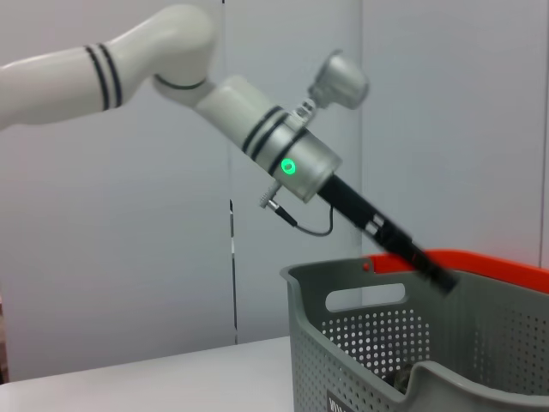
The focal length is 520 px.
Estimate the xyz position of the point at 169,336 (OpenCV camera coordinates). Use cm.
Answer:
(-19.9, 23.1, 94.4)

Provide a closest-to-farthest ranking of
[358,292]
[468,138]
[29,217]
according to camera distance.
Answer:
1. [468,138]
2. [29,217]
3. [358,292]

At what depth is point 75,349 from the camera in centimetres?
89.9

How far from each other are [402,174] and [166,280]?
448 millimetres

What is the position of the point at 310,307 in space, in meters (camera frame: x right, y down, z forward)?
(0.038, 0.120, 0.627)

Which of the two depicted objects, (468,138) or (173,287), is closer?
(468,138)

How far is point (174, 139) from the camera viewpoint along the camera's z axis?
896 millimetres

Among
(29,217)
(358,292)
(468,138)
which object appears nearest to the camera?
(468,138)

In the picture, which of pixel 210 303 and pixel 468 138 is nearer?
pixel 468 138

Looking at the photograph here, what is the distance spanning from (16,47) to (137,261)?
389 millimetres

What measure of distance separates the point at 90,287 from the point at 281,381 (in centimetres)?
37.5

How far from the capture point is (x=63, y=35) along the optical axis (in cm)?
82.6

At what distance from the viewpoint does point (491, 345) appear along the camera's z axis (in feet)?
2.069

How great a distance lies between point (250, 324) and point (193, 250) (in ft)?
0.603

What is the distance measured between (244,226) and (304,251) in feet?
0.413

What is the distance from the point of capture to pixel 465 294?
66.4cm

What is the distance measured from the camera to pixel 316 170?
531mm

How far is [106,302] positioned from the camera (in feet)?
2.966

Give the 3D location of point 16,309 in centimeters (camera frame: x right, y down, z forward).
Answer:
(-43.5, 16.7, 86.8)

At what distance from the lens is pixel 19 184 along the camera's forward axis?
846 mm

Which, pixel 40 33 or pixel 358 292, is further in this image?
pixel 358 292

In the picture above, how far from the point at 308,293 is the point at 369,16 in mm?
523

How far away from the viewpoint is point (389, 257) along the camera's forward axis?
664 millimetres
